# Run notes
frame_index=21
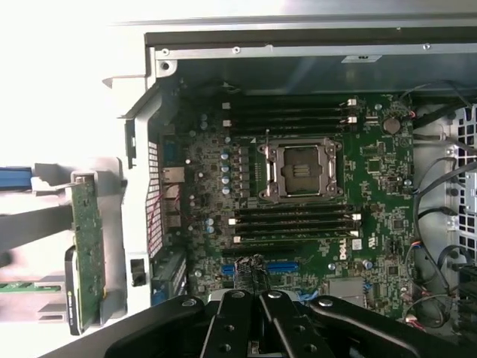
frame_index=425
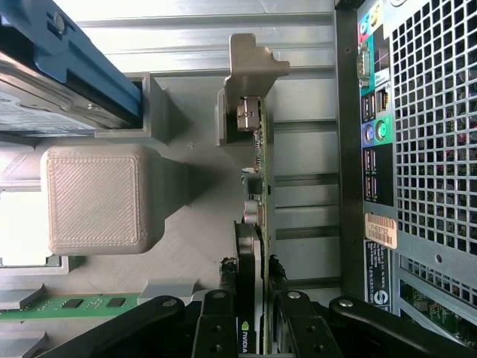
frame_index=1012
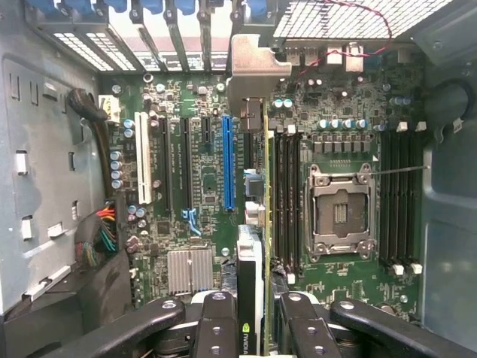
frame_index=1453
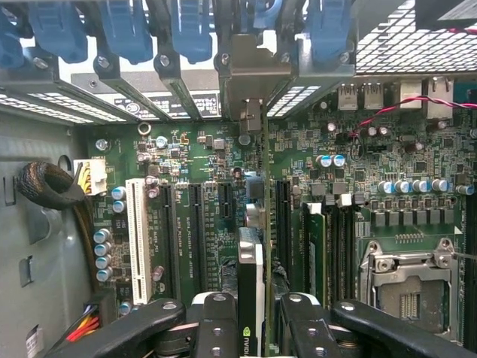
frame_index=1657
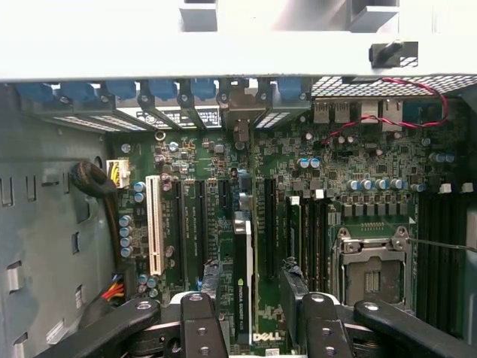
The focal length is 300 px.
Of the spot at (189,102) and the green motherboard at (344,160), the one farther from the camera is the green motherboard at (344,160).
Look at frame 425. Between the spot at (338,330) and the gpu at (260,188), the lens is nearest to the spot at (338,330).
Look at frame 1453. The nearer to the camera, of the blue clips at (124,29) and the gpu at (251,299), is the blue clips.
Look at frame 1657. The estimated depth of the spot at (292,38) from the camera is 4.4 inches.
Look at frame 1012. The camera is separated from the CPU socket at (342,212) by 12.2 inches.
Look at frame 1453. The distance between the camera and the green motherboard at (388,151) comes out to 8.5 inches.
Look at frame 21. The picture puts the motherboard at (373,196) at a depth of 14.4 inches.
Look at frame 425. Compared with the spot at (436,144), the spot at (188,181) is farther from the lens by 3.1 inches.
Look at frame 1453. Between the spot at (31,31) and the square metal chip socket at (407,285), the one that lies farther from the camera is the square metal chip socket at (407,285).
